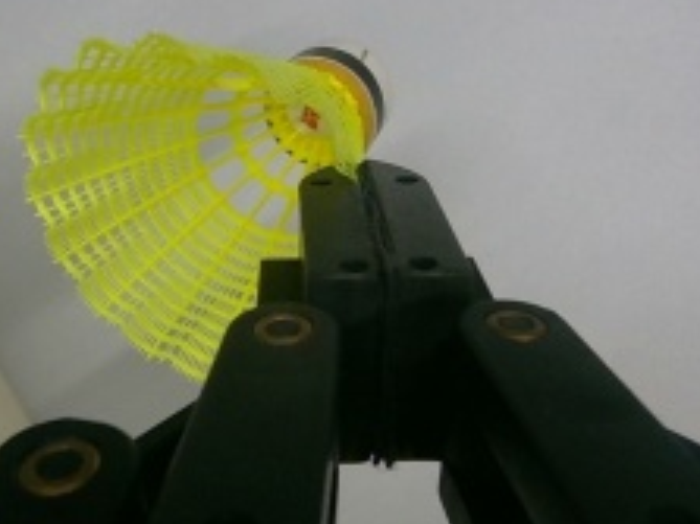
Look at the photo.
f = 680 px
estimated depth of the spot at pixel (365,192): 0.121 m.
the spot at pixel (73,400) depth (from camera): 0.210 m.
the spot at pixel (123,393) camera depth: 0.213 m.
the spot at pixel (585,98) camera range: 0.244 m.
